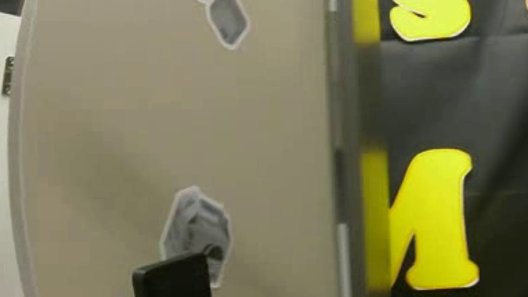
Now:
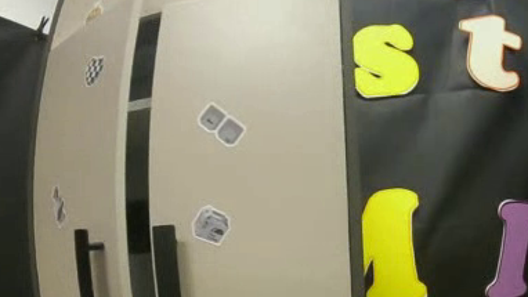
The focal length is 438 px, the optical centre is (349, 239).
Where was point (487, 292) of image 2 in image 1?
out of view
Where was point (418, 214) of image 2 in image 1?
[470, 180]
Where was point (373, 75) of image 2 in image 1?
[416, 14]
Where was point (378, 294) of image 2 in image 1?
[420, 275]
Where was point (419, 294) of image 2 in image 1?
[469, 276]
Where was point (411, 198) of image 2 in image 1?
[463, 160]
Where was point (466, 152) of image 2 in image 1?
out of view
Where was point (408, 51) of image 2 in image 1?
out of view
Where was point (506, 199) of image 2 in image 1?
out of view
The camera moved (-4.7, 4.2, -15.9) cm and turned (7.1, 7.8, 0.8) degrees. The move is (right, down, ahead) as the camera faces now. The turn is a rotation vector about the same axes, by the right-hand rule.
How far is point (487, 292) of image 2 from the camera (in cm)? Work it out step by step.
Same point in image 1: out of view, so can't triangulate
Depth ~ 104.3 cm
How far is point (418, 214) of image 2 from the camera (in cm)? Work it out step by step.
Same point in image 1: (470, 180)
Lens distortion: too large to triangulate
Depth ~ 99.1 cm
